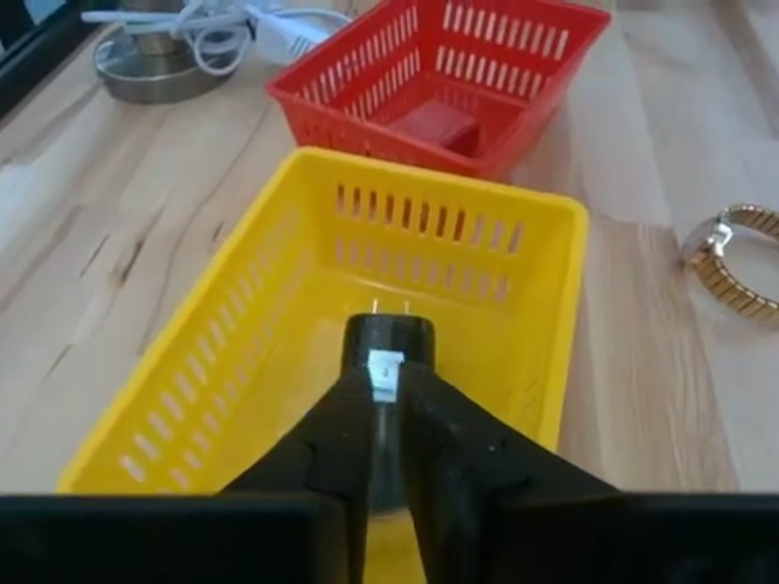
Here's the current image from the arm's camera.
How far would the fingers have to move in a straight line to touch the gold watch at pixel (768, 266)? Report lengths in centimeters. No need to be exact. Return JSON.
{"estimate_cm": 22}

